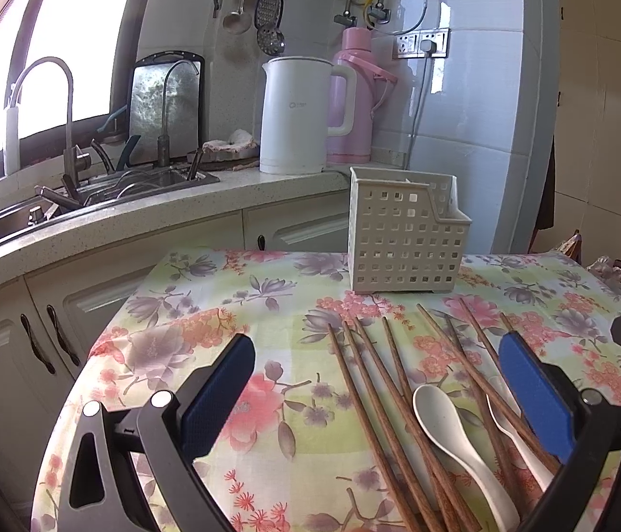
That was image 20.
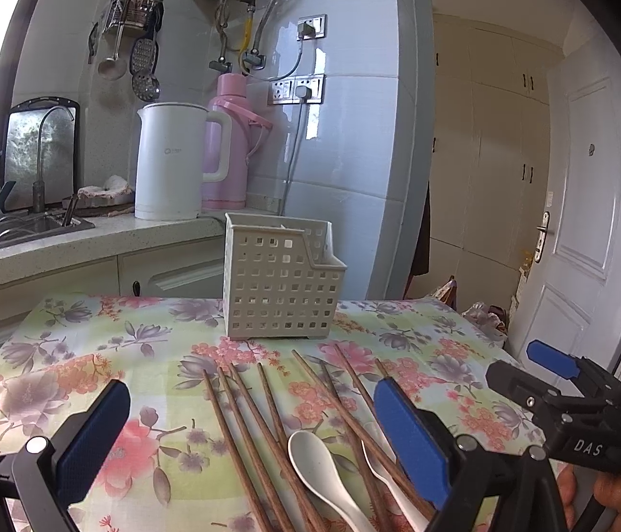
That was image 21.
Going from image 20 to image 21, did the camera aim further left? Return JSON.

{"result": "no"}

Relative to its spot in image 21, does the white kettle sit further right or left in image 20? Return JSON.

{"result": "right"}

